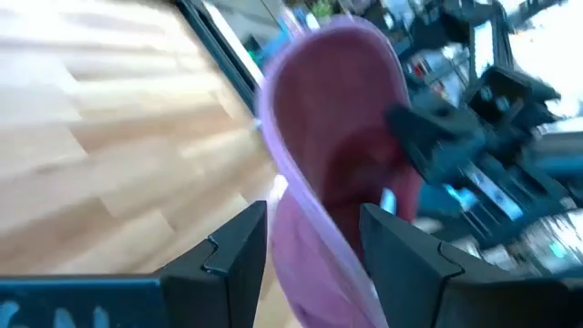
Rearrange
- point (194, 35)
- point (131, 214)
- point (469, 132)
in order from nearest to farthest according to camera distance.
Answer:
1. point (469, 132)
2. point (131, 214)
3. point (194, 35)

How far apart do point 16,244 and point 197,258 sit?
0.860ft

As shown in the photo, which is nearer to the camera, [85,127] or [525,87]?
[525,87]

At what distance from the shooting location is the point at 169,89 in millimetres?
478

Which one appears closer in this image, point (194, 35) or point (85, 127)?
point (85, 127)

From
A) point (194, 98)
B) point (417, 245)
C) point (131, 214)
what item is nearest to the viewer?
point (417, 245)

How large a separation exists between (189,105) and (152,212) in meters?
0.22

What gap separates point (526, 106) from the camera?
235 millimetres

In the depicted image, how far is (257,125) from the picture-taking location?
2.107 feet

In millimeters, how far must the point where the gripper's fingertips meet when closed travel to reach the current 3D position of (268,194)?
432

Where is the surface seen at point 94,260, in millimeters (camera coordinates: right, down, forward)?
(-182, 85, 267)

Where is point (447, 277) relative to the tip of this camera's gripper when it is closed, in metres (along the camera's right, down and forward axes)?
(0.021, 0.003, -0.051)

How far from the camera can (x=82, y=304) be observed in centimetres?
3.5

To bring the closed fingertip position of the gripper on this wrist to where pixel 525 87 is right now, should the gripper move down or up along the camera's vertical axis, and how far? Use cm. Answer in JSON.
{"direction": "up", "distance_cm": 8.2}

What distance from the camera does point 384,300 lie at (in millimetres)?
87

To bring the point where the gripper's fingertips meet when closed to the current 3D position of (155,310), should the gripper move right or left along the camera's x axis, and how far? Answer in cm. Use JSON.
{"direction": "left", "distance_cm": 2.7}

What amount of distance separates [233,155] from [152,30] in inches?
10.66

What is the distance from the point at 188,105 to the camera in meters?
0.49

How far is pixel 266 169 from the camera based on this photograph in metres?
0.58

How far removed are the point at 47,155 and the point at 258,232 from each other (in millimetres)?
304

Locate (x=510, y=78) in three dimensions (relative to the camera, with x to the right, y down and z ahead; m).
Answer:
(0.179, -0.073, 0.241)

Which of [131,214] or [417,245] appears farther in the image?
[131,214]

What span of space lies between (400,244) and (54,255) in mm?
292

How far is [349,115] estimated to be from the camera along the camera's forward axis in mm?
211

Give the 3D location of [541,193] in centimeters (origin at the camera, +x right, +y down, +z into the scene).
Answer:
(17.2, 1.9, 20.2)

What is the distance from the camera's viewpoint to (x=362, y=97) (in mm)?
205

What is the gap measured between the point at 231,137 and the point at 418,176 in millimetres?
367
